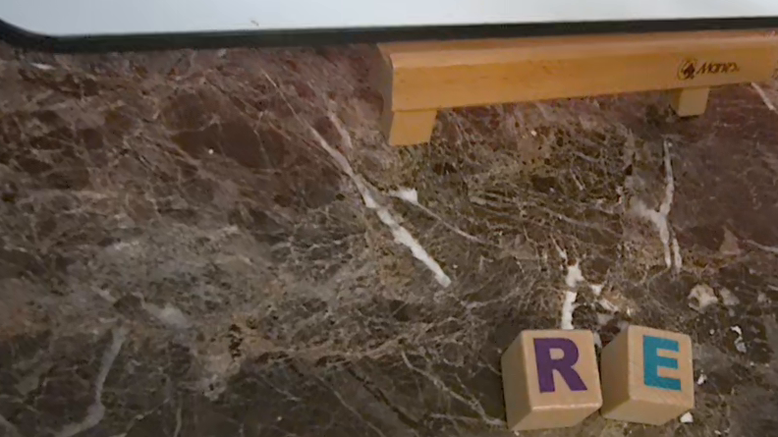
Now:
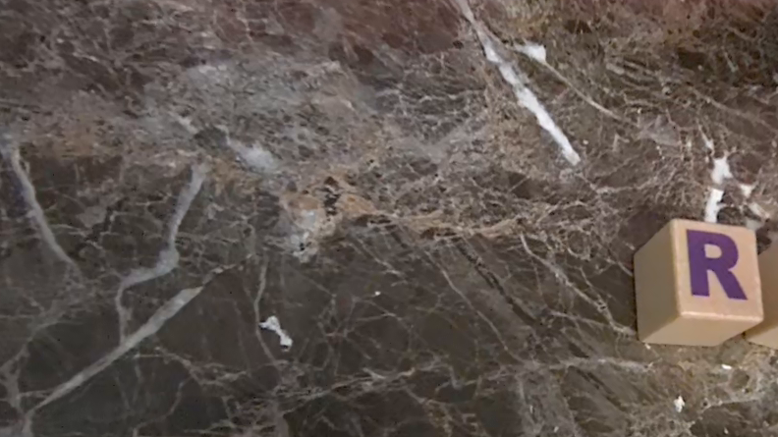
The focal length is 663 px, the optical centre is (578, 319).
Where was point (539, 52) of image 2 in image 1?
[411, 194]
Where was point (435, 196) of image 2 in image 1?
[326, 329]
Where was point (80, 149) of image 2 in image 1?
[14, 329]
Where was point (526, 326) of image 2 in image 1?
[410, 430]
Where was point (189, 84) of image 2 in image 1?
[106, 261]
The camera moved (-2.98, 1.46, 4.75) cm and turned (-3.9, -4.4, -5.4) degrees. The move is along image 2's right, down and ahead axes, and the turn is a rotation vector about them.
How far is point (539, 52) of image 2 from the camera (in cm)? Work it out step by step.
Match in image 1: (411, 194)
Lens distortion: small, but non-square pixels can throw off triangulation
Depth by eye ≈ 23.5 cm
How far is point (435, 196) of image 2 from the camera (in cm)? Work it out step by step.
Match in image 1: (326, 329)
Lens distortion: small, but non-square pixels can throw off triangulation
Depth by eye ≈ 20.7 cm
